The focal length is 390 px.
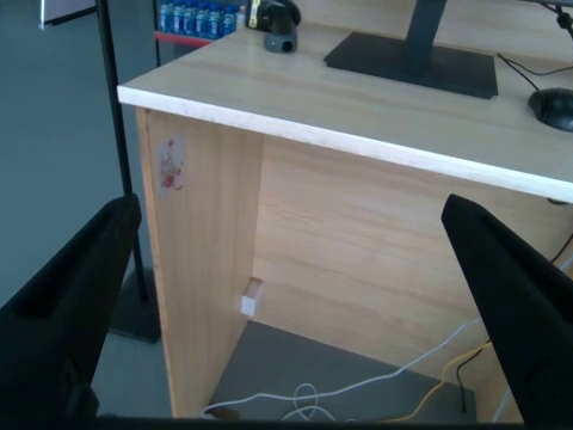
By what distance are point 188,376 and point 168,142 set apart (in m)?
0.534

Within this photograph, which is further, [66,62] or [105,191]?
[66,62]

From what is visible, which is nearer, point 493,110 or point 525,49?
point 493,110

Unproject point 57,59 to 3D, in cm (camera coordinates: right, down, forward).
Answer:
(-160.6, -109.0, 258.7)

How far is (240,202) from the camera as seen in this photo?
0.807 meters

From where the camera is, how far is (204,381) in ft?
2.992

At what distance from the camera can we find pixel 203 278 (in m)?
0.709

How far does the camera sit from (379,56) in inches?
20.87

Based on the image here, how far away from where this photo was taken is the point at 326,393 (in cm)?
105.2

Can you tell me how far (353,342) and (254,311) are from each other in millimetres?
308

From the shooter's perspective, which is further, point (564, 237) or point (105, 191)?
point (105, 191)

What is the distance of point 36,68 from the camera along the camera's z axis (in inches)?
96.89

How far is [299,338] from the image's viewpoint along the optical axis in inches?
45.36

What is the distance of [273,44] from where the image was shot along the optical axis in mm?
519

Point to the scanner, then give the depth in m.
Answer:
(276,18), 0.559 m

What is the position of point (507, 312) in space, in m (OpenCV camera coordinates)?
(0.053, 0.023, 0.095)

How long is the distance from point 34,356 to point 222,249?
71.6cm

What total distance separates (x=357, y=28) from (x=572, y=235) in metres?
0.587
